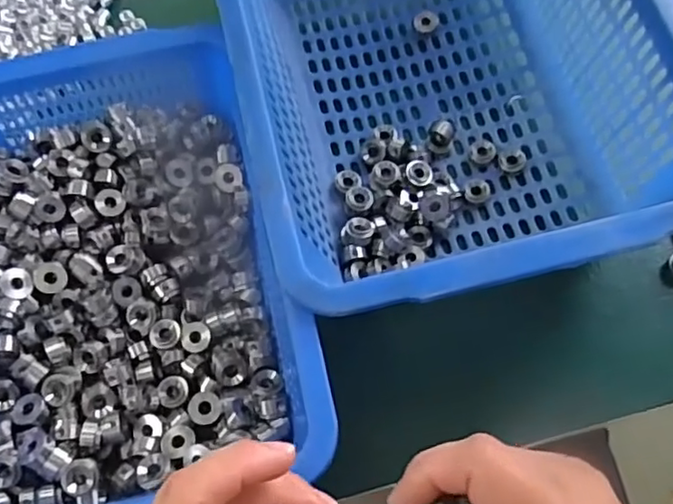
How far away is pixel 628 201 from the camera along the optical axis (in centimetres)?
43.0

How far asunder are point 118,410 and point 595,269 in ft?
1.085

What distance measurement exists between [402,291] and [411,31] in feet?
0.944

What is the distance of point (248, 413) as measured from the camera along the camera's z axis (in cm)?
36.7

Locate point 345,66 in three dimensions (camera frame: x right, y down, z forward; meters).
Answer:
(0.007, -0.155, 0.520)

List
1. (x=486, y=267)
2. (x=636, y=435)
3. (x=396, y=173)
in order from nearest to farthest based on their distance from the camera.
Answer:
(x=486, y=267), (x=396, y=173), (x=636, y=435)

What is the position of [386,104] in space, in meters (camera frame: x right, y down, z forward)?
(0.040, -0.120, 0.510)

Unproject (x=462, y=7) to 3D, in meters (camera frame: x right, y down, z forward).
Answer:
(0.106, -0.207, 0.530)

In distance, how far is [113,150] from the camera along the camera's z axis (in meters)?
0.435

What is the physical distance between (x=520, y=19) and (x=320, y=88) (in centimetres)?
17.4

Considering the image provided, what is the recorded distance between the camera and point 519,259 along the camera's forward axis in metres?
0.330

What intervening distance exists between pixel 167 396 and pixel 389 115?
0.274 meters

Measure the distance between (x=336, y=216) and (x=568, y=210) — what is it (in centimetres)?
16.7

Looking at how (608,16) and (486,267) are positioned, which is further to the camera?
(608,16)

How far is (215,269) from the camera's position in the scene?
427 millimetres

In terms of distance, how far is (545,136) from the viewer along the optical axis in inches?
18.88

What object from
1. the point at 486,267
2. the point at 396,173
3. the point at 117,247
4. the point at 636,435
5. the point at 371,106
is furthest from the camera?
the point at 636,435

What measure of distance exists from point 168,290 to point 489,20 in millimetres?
342

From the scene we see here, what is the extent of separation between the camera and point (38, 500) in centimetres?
35.1

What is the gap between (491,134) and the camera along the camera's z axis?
49.0 centimetres

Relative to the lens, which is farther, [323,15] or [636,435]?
[636,435]

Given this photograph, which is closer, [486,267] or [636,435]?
[486,267]

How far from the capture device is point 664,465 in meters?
1.585
